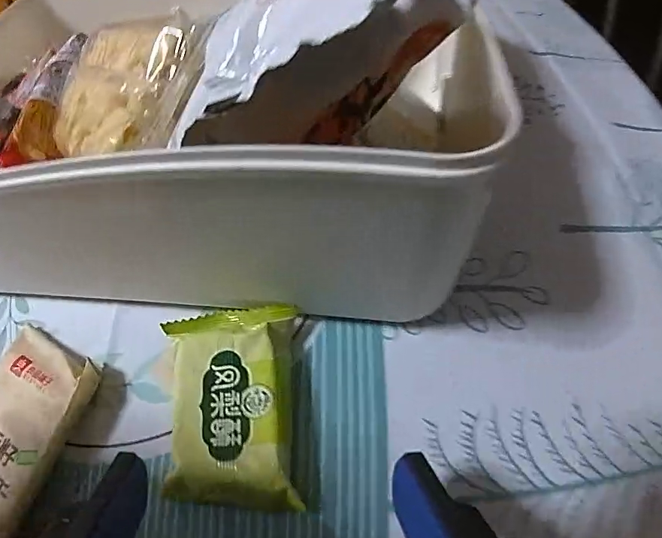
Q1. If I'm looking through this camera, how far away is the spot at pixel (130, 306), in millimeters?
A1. 183 mm

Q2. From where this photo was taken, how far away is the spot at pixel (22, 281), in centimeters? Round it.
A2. 17 cm

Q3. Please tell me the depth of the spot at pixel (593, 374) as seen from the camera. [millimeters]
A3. 153 mm

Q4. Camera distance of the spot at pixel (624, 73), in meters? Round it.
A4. 0.27 m

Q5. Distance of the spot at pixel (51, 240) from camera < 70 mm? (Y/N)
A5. N

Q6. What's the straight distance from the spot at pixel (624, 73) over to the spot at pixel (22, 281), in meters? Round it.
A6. 0.41 m

